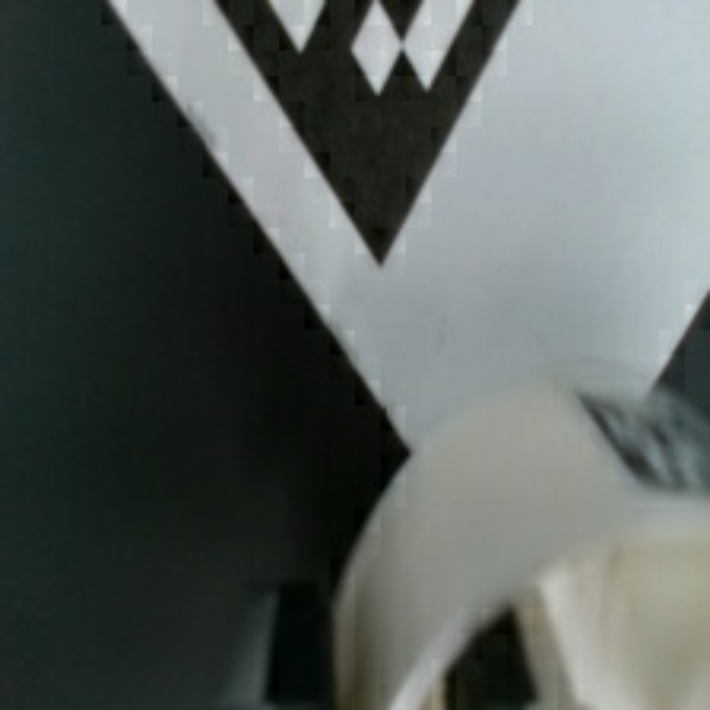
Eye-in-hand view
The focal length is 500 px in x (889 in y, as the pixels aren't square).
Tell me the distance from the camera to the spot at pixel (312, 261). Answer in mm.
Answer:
91mm
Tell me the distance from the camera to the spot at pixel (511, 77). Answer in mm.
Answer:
89mm
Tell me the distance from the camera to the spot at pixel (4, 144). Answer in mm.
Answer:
82mm
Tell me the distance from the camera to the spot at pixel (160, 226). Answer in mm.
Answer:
87mm
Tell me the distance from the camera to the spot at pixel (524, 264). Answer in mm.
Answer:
95mm
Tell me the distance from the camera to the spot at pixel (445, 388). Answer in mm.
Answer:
97mm
